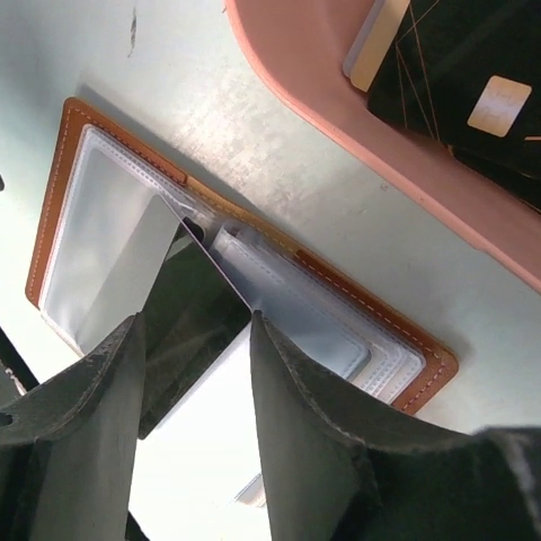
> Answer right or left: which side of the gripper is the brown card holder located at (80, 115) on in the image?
Left.
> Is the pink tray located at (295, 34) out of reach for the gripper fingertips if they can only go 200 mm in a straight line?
No.
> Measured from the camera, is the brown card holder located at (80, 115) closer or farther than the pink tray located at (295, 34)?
Farther.
